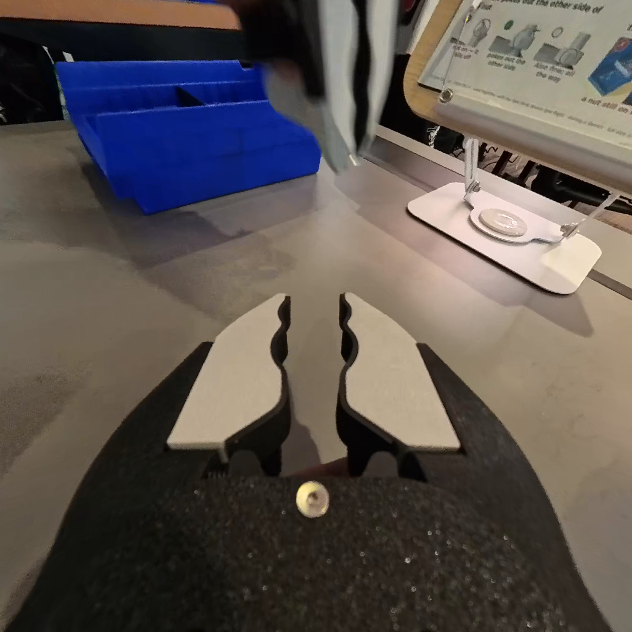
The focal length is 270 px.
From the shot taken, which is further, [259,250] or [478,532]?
[259,250]

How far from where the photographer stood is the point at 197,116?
27.2 cm

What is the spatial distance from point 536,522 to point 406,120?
5.319ft

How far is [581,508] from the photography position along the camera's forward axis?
16.5 centimetres

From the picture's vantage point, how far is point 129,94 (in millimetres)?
376

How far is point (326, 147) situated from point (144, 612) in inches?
8.02

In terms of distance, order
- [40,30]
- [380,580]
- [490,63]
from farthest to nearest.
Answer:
[40,30] → [490,63] → [380,580]

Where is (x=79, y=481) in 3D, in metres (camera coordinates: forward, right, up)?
(0.150, -0.134, -0.094)

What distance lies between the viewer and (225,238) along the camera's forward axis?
0.303 meters

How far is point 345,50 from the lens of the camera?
0.447 ft

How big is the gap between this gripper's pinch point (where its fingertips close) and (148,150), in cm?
26.3

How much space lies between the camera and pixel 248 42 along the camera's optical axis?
0.141 meters

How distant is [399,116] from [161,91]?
48.95 inches

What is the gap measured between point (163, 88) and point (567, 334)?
0.605 meters

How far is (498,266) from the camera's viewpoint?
1.039ft

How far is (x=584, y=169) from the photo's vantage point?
0.217 metres

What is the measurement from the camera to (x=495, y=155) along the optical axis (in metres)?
2.606

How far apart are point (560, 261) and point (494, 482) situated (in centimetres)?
39.3

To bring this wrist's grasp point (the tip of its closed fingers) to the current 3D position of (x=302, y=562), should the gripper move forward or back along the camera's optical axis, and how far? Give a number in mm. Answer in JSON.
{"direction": "back", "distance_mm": 102}

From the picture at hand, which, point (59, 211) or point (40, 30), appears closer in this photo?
point (59, 211)

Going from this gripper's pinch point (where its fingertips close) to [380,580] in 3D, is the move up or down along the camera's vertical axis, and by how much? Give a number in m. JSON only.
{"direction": "down", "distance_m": 0.050}

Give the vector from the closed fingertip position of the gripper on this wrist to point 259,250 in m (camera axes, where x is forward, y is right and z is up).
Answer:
(0.151, -0.062, 0.063)

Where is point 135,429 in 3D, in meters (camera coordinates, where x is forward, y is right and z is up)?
(0.065, -0.044, -0.028)

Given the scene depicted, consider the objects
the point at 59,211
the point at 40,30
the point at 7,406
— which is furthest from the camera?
the point at 40,30

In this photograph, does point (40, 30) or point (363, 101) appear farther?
point (40, 30)

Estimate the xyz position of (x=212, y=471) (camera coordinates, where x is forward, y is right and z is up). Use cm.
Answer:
(6.0, -2.3, -3.5)

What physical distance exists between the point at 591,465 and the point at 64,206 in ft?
1.811
